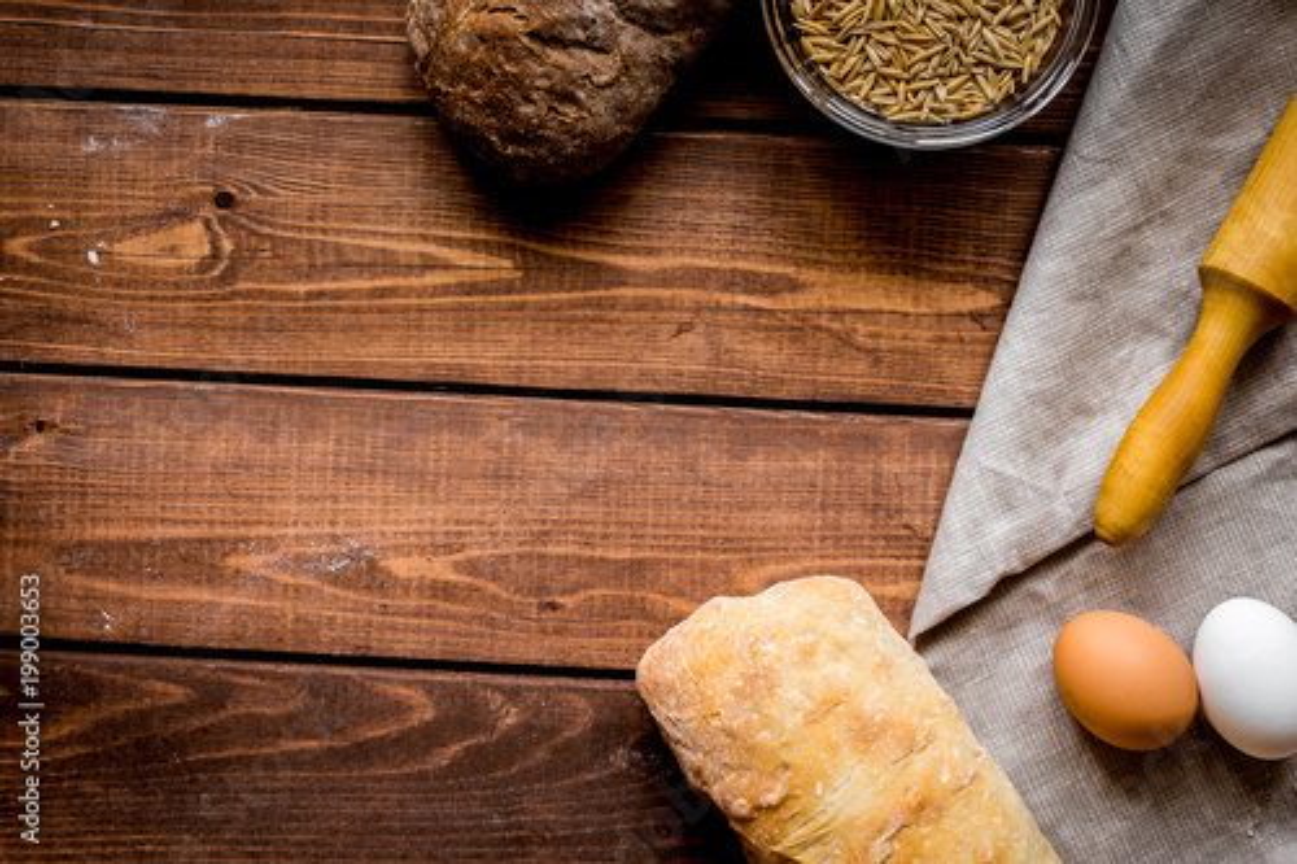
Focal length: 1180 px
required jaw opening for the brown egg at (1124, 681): 0.043 m.
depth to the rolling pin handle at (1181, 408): 0.419 m.
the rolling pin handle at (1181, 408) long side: 0.104 m.
